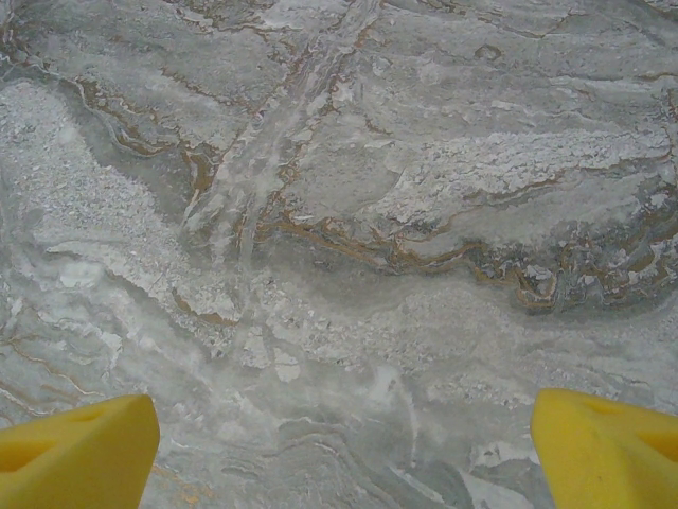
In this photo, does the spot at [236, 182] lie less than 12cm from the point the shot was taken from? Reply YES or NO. NO
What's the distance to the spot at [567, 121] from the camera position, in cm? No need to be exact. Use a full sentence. The picture puts the spot at [567, 121] at a depth of 22cm.
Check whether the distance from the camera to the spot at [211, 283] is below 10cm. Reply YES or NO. NO
